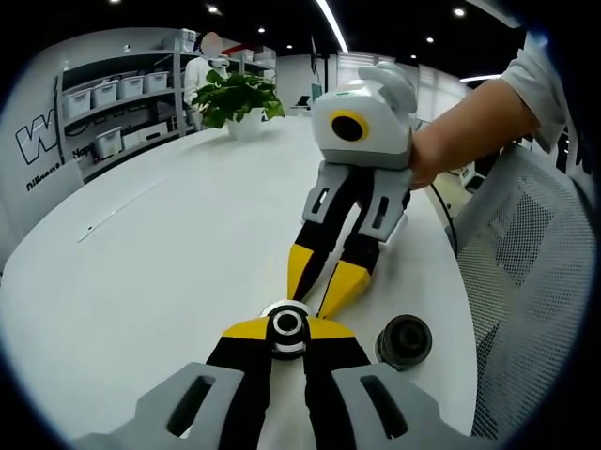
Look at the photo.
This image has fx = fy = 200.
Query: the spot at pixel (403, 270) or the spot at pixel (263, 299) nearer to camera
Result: spot at pixel (263, 299)
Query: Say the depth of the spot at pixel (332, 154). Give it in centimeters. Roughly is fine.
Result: 15
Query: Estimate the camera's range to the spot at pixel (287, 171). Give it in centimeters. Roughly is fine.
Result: 40
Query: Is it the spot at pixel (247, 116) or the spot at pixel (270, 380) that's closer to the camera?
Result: spot at pixel (270, 380)
